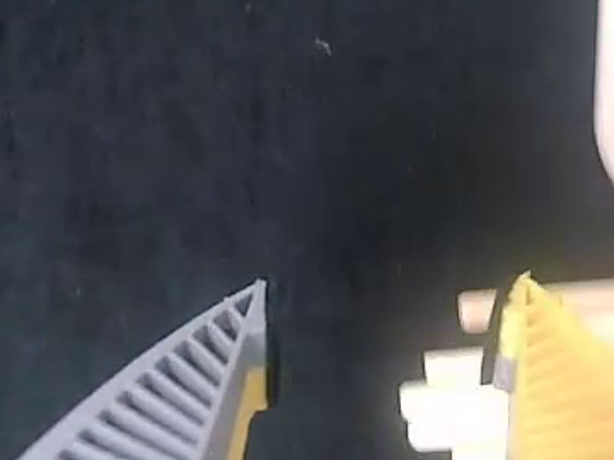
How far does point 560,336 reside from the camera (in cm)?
11.5

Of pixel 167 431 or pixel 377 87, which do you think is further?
pixel 377 87

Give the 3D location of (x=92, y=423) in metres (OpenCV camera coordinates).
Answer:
(-0.026, 0.024, 0.098)

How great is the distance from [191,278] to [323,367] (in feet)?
0.101

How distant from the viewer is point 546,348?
0.112m

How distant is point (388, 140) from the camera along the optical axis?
0.478 ft

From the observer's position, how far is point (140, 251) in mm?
151

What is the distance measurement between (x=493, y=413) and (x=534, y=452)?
0.053m

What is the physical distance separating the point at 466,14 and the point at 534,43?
0.046 feet

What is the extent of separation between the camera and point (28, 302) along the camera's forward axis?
15.4 cm

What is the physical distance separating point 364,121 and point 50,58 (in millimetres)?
60

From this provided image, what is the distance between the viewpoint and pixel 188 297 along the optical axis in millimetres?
152

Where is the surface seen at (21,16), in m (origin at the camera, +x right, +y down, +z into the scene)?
(-0.053, -0.040, 0.146)

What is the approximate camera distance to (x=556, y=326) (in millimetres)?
117

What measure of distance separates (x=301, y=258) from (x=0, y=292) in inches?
2.27

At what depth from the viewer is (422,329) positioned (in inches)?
5.94

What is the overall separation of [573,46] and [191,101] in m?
0.072

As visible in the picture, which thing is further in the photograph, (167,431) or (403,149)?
(403,149)

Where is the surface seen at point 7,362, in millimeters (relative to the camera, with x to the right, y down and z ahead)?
(-58, 25, 155)

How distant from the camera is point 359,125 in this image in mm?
146
